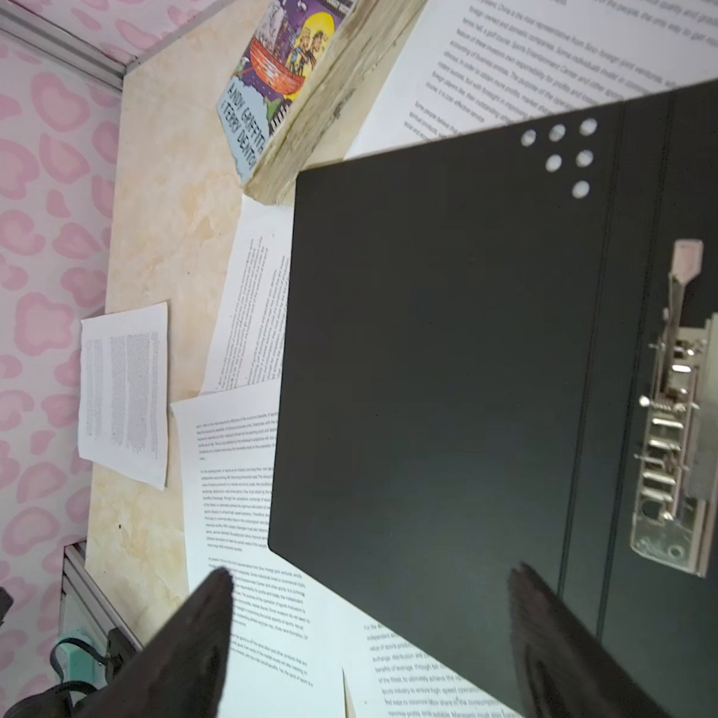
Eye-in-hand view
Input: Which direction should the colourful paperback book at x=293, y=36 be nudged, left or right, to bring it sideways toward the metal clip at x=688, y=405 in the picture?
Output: Right.
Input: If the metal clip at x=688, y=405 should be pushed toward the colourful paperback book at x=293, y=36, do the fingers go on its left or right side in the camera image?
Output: Right.
